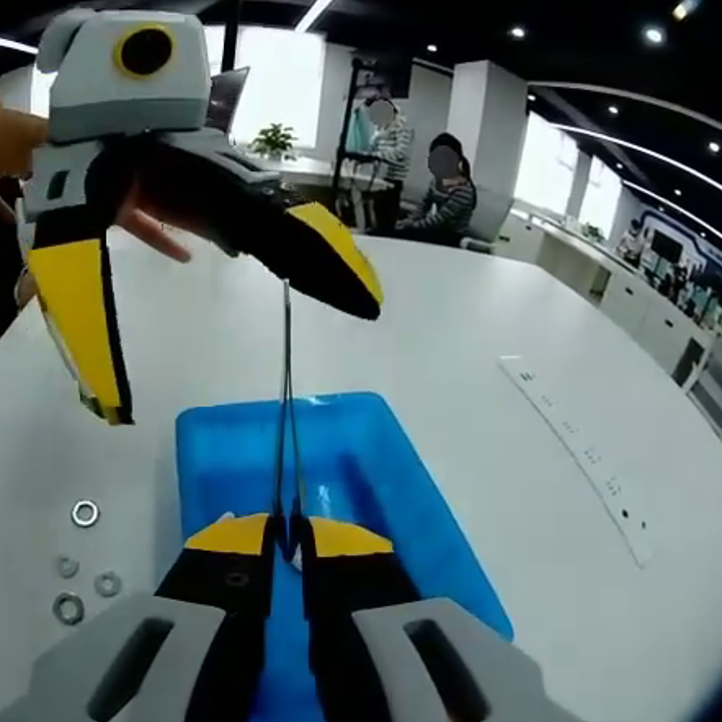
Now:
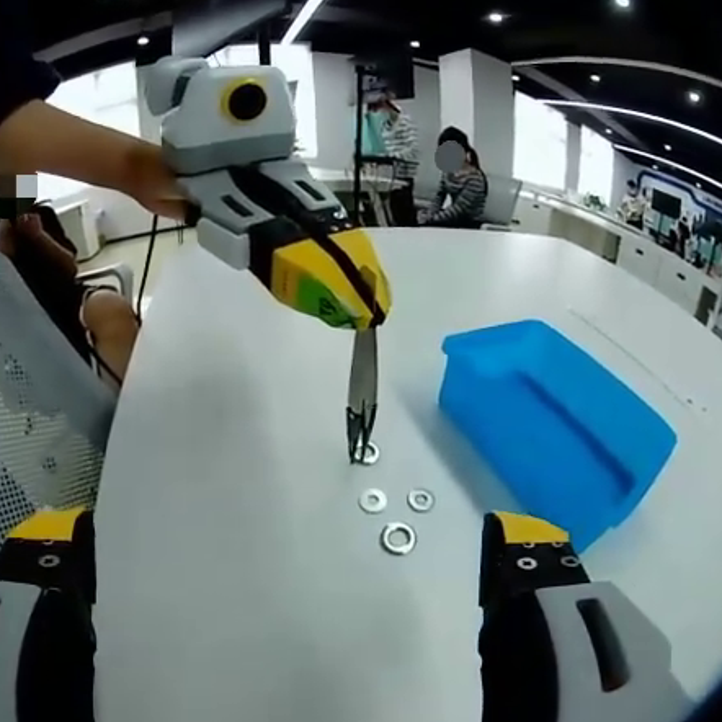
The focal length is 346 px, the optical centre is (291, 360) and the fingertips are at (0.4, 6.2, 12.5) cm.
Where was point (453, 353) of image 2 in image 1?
[181, 433]
